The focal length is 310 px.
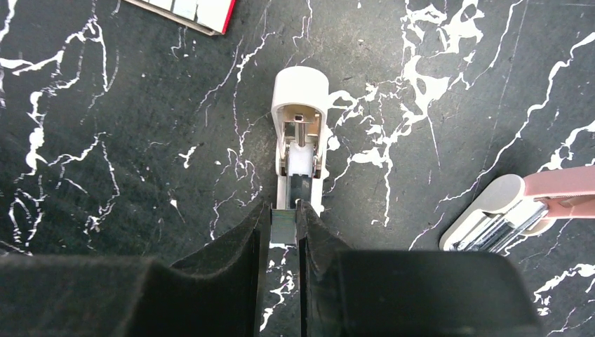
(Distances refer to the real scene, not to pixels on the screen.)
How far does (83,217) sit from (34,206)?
0.118 feet

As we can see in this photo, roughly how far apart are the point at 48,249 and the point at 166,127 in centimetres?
13.5

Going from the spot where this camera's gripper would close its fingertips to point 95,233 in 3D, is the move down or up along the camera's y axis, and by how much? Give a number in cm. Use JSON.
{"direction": "down", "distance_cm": 2.6}

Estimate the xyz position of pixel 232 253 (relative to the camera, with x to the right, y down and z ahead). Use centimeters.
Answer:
(-1.8, 2.2, 8.2)

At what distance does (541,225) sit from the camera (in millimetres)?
167

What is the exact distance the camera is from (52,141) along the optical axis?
197 mm

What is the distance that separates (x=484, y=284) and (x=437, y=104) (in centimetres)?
16.3

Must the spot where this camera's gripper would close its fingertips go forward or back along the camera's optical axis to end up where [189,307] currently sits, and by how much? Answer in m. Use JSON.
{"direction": "back", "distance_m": 0.099}

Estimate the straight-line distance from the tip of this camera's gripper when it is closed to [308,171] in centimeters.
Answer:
2.9

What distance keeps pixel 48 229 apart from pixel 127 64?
135 mm

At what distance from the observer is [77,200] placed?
0.208m

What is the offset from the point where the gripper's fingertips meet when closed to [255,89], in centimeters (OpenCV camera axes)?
(-1.7, -6.6, 3.0)

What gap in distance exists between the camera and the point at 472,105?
17.4cm

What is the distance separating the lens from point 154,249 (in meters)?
0.214

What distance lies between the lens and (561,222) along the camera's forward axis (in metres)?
0.190

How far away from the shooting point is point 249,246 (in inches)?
3.74

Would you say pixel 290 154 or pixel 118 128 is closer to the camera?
pixel 290 154

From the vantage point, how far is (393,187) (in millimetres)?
191

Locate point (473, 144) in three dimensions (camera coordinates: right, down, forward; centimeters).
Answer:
(10.5, -1.6, 18.0)

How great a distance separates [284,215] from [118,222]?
0.132 m

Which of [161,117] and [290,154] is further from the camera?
[161,117]

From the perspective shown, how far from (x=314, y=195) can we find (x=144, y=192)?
114 millimetres

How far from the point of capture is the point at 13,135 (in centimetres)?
19.7

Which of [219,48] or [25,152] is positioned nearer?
[219,48]

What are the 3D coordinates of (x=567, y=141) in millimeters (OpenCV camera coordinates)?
(157, -18, 176)
